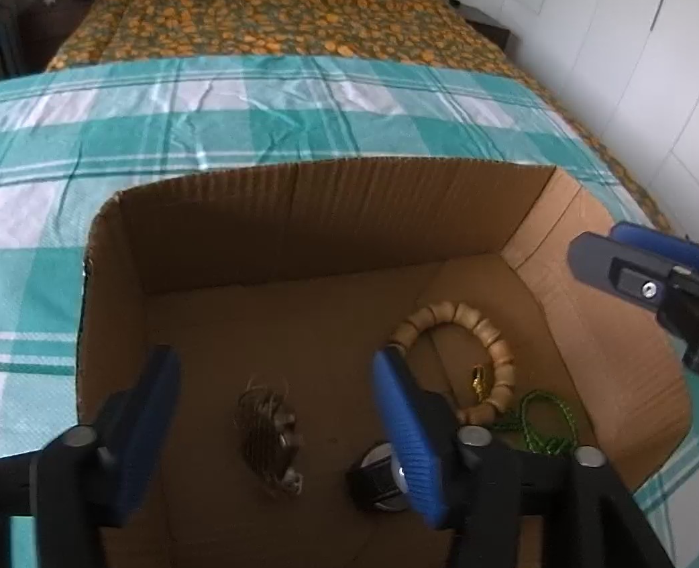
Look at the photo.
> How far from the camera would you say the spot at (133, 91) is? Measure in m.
Roughly 0.378 metres.
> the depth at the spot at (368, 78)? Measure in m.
The depth is 0.485 metres.
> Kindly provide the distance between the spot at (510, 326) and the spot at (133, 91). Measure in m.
Best guess: 0.438 metres.
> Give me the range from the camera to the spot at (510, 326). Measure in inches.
11.2 inches from the camera.
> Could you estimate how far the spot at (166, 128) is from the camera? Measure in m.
Looks like 0.344 metres.
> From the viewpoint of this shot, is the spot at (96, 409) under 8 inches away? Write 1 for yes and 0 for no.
1
